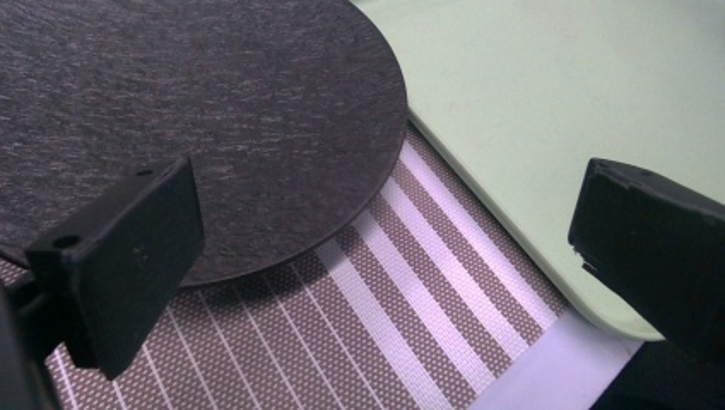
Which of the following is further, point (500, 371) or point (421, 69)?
point (421, 69)

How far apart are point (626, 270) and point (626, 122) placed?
0.718ft

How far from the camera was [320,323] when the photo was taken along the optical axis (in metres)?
0.154

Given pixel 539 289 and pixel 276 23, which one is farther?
pixel 276 23

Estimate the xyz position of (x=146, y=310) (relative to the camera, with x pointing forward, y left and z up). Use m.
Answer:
(0.068, 0.040, -0.020)

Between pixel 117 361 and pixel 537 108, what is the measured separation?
0.250m

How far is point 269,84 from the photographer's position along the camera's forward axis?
199mm

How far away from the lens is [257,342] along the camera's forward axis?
14.6 cm

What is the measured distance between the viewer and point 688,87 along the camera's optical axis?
0.271 m

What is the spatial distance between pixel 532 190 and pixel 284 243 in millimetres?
140

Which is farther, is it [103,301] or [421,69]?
[421,69]

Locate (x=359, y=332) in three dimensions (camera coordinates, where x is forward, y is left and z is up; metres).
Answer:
(0.155, 0.000, -0.054)

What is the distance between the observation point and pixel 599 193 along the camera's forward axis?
8.0 centimetres

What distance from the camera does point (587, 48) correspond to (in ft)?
0.905

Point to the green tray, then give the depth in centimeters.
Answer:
(546, 103), 24.0 centimeters

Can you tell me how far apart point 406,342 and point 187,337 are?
88 mm

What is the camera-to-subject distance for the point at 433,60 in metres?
0.244

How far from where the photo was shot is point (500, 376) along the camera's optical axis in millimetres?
156
